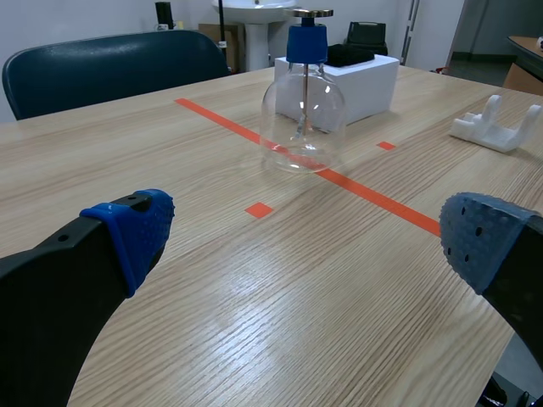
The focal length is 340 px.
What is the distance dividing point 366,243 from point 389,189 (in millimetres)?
95

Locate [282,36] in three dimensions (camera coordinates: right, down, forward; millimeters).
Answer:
(62, -1263, 2422)

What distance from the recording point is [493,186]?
353mm

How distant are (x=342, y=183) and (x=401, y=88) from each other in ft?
1.306

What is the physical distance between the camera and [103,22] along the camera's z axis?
1.393m

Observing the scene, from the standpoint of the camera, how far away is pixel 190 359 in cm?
18.9

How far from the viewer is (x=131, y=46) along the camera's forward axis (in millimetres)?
596

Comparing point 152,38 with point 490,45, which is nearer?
point 152,38

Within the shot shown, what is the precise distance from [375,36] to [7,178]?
8.034ft

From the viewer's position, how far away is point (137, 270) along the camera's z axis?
9.3 cm

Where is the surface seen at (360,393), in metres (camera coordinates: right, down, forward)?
(0.046, 0.098, 0.177)

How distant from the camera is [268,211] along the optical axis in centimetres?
30.5

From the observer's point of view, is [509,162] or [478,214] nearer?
[478,214]

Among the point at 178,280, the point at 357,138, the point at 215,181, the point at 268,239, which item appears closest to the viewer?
the point at 178,280

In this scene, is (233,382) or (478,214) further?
(233,382)

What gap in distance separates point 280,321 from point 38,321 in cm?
16.3

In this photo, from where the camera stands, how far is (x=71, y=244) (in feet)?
0.234

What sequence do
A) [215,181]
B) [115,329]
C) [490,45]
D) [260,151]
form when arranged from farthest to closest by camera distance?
[490,45], [260,151], [215,181], [115,329]

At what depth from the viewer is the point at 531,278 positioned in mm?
78

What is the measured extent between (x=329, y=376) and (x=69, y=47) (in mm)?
616

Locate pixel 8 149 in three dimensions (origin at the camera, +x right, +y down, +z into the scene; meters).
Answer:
(-0.314, -0.071, 0.390)

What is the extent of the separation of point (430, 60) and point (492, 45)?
1787 millimetres

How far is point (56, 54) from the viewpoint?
0.514 m
